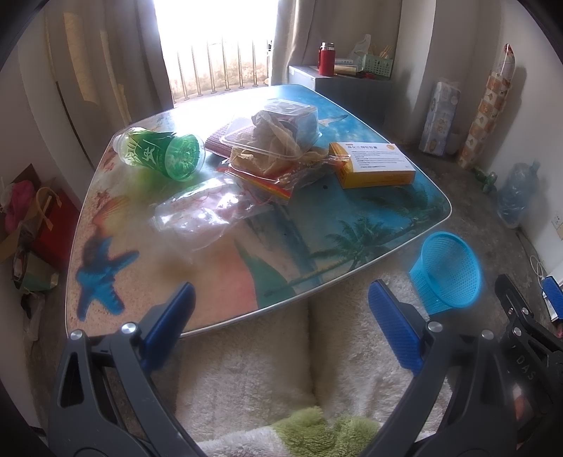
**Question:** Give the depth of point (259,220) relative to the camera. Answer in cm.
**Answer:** about 24.7 centimeters

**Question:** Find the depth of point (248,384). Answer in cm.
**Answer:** about 15.7 centimeters

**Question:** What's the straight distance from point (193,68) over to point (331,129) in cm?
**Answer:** about 210.3 centimeters

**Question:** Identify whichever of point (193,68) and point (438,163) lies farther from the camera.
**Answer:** point (193,68)

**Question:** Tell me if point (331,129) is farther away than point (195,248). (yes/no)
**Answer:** yes

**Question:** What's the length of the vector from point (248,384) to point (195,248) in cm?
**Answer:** about 14.5 centimeters

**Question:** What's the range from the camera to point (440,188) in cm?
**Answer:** about 100.2 centimeters

